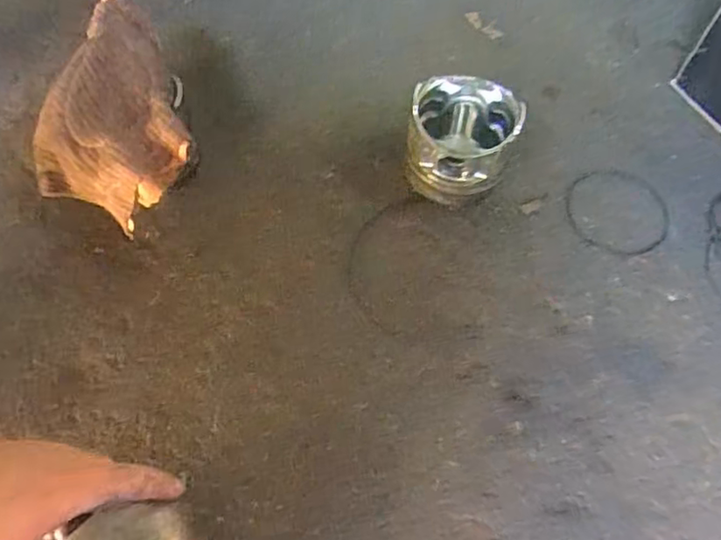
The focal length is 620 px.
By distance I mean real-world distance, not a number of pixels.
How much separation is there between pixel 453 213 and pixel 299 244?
145 millimetres

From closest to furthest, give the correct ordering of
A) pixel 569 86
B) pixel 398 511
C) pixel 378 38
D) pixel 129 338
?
pixel 398 511, pixel 129 338, pixel 569 86, pixel 378 38

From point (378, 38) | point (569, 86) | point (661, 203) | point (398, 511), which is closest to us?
point (398, 511)

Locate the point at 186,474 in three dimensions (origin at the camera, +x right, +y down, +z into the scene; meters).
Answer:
(-0.129, 0.153, 0.465)

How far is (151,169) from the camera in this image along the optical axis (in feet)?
1.649

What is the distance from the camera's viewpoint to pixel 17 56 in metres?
0.671

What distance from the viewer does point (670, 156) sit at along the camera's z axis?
2.027ft

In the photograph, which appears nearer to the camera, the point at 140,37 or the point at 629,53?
the point at 140,37

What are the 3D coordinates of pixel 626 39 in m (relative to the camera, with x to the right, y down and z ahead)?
(0.297, -0.257, 0.697)

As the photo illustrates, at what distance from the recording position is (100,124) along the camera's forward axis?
0.506 m

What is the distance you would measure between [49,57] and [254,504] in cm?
51.7

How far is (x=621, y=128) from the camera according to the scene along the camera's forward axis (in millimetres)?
633

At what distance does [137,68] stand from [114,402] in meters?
0.281

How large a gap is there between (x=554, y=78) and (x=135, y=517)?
0.568 metres

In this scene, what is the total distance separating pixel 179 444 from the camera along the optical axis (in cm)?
47.6

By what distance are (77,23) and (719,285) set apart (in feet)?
2.302

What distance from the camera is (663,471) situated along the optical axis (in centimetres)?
47.9

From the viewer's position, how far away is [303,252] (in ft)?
1.825

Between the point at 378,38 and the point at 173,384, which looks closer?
the point at 173,384

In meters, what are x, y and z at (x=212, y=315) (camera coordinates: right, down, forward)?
(-0.125, 0.039, 0.528)

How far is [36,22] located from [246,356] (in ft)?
1.570

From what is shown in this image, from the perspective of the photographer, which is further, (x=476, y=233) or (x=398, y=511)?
(x=476, y=233)

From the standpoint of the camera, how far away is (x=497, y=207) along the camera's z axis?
579 millimetres
